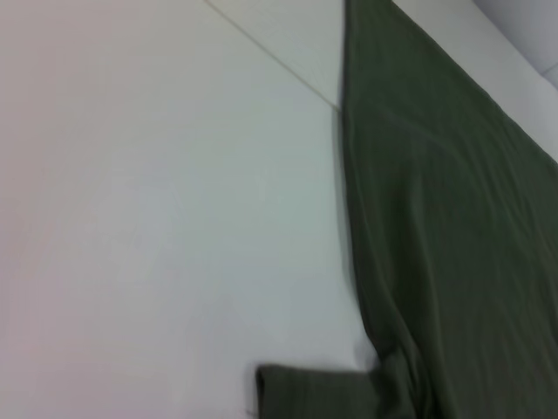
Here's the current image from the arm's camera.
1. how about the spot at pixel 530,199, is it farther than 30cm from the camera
yes
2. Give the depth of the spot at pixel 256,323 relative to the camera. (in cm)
around 22.7cm
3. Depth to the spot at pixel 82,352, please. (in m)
around 0.171m
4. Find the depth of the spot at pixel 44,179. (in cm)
around 19.3cm
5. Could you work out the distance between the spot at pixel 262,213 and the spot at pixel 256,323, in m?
around 0.061m
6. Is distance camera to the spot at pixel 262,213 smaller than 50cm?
yes
